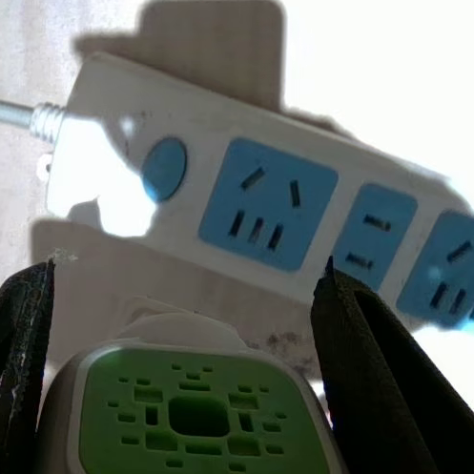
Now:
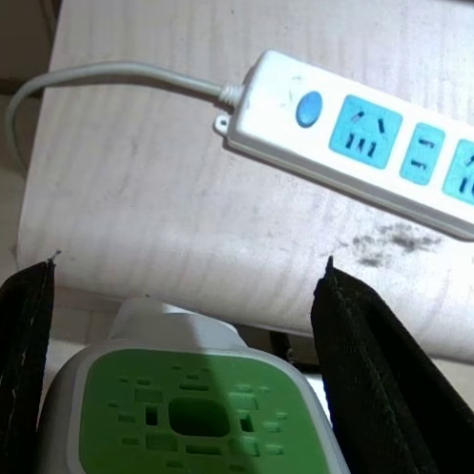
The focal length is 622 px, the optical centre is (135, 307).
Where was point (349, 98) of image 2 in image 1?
[238, 145]
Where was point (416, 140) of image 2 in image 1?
[359, 217]
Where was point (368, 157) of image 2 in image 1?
[268, 252]
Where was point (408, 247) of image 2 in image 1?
hidden
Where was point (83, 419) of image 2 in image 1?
on the gripper
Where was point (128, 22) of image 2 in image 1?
out of view
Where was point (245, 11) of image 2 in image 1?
out of view
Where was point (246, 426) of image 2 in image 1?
on the gripper
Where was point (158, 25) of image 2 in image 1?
out of view
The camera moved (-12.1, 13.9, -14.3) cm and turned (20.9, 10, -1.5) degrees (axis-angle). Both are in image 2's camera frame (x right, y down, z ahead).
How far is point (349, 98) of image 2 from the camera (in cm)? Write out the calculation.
Match in image 1: (238, 145)
Lens distortion: small
Corrected for the turn = (238, 145) rotated by (-20.9, -10, 1.5) degrees = (127, 378)
Disparity in y = 378 − 98 = 280 px
Pixels from centre = 378 − 307 = 71 px
Depth = (focal length × move down − pixels from centre × move ahead) ÷ disparity = (622 × 13.9 − 71 × (-14.3)) ÷ 280 = (8645.8 − (-1015.3)) ÷ 280 = 9661.1 ÷ 280 = 34.5 cm
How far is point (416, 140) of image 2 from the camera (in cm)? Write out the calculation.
Match in image 1: (359, 217)
Lens distortion: small
Corrected for the turn = (359, 217) rotated by (-20.9, -10, 1.5) degrees = (243, 451)
Disparity in y = 451 − 140 = 311 px
Pixels from centre = 451 − 307 = 144 px
Depth = (focal length × move down − pixels from centre × move ahead) ÷ disparity = (622 × 13.9 − 144 × (-14.3)) ÷ 311 = (8645.8 − (-2059.2)) ÷ 311 = 10705 ÷ 311 = 34.4 cm
